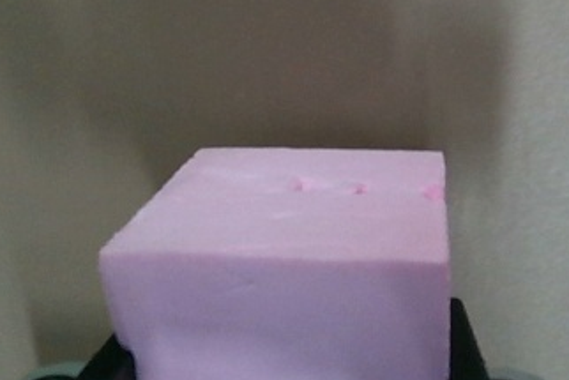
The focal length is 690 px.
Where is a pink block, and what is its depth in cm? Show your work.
Location: (278, 280)
Edge pixels: (115, 328), (447, 328)
Apparent size = 447 - 115 = 332 px
Real size ≈ 6.0 cm
Distance = focal length · real size / apparent size = 690 · 6.0 / 332 = 12.5 cm
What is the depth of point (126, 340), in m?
0.12
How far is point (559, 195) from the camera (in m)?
0.18
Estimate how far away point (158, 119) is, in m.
0.19
